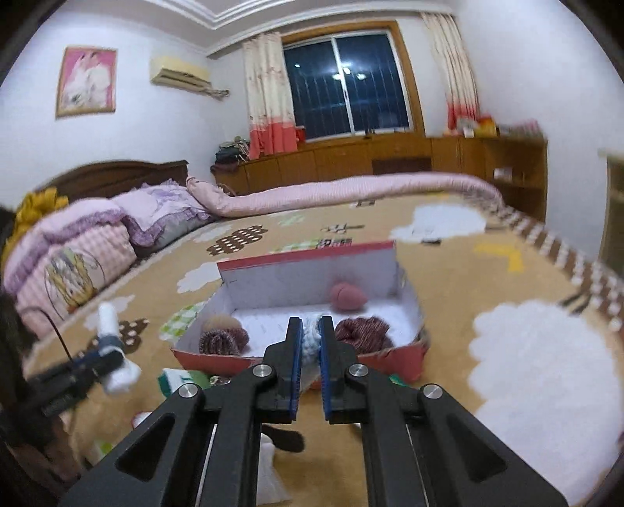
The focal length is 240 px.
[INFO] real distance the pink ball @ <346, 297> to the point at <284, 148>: 2362 mm
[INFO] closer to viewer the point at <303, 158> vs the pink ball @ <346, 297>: The pink ball @ <346, 297>
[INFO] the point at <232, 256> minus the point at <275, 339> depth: 357 mm
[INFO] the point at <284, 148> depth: 2303 mm
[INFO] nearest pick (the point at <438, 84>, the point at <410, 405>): The point at <410, 405>
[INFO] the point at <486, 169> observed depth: 1509 mm
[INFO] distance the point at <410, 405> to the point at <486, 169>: 2188 mm
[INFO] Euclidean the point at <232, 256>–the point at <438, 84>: 2758 mm
